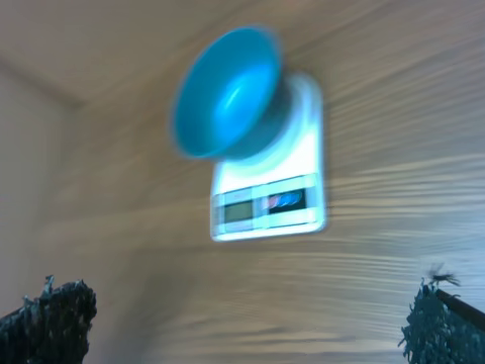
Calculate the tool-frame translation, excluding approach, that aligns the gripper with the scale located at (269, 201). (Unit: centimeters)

Shift 1.4 centimeters to the right and 11.4 centimeters down.

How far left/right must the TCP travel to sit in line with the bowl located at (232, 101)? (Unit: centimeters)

Something like 3.5 centimeters to the left.

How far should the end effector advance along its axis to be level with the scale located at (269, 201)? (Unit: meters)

About 0.274 meters along the axis.

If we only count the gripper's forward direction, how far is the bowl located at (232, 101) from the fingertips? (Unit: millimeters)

390 millimeters.

